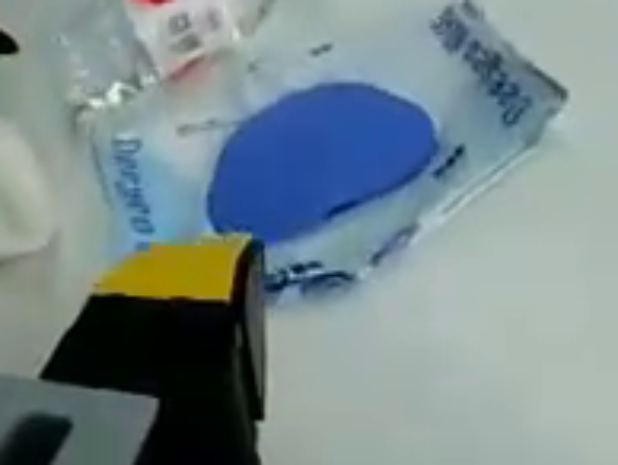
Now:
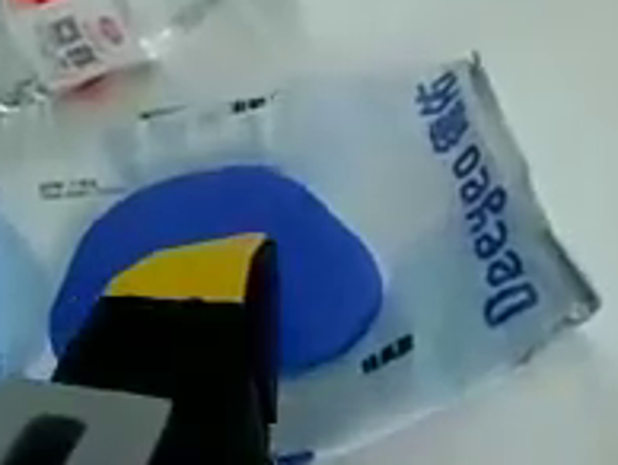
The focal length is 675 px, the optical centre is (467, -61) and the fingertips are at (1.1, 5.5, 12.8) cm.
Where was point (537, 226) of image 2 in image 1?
[523, 65]
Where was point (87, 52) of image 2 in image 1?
[194, 38]
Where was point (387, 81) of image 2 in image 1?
[408, 24]
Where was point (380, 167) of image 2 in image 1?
[420, 64]
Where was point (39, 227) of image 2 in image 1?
[183, 155]
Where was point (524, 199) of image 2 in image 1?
[512, 56]
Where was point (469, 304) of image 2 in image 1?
[492, 120]
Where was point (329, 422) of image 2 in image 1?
[423, 209]
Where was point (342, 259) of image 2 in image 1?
[407, 121]
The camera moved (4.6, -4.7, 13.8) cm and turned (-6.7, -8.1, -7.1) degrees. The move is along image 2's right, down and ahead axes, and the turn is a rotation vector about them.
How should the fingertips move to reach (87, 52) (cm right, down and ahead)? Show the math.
Match in image 1: (194, 38)
Lens distortion: too large to triangulate
Depth by eye ≈ 22.9 cm
Right of the camera ≈ -14.7 cm
Down from the camera ≈ 4.4 cm
From the fingertips = (right, down, depth) - fingertips = (-14.7, 4.4, 22.9) - (1.1, 5.5, 12.8) = (-15.8, -1.1, 10.1) cm
Is that point where the fingertips would close? no
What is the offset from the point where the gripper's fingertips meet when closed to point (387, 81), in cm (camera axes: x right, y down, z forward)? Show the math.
Match in image 1: (408, 24)
Lens distortion: small
Without the rotation = (408, 24) rotated by (6.7, 8.1, 7.1) degrees = (498, -57)
Disparity in y = -57 - 81 = -138 px
Pixels from centre = -57 - (-61) = 4 px
Depth = (focal length * move down - pixels from centre * move ahead) / disparity = (675 * (-4.7) - 4 * 13.8) / (-138) = (-3172.5 - 55.2) / (-138) = -3227.7 / (-138) = 23.4 cm
Right of the camera = (x - centre x) * depth / focal length = (387 - 467) * 23.4 / 675 = -2.8 cm
Down from the camera = (y - centre y) * depth / focal length = (81 - (-61)) * 23.4 / 675 = 4.9 cm
From the fingertips = (right, down, depth) - fingertips = (-2.8, 4.9, 23.4) - (1.1, 5.5, 12.8) = (-3.9, -0.6, 10.6) cm
Is that point where the fingertips would close? no
